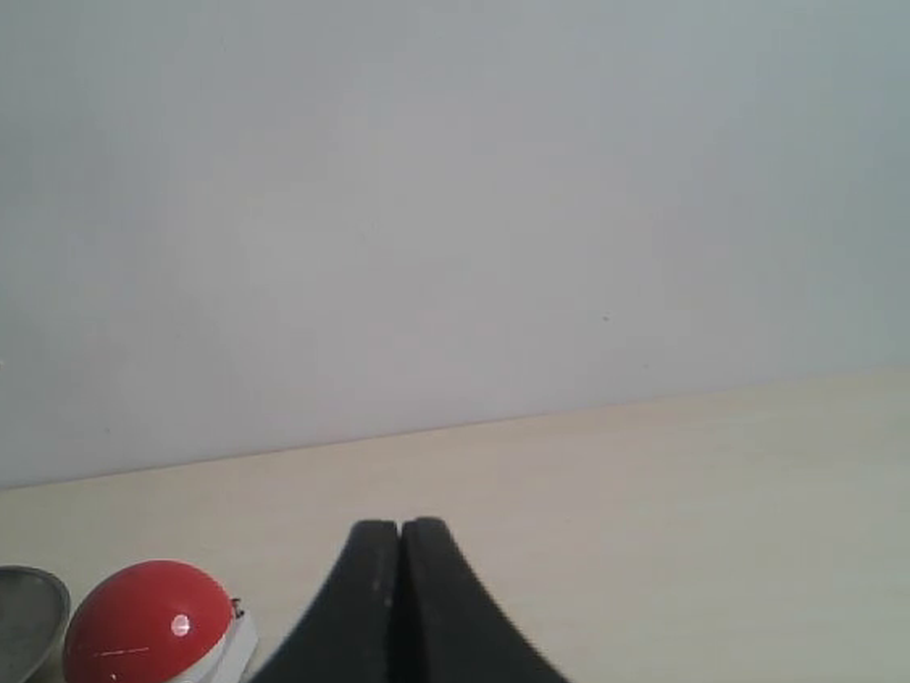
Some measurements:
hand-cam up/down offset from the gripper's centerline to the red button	down 19.4 cm
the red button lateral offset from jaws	left 11.8 cm
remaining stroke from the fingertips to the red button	24.0 cm
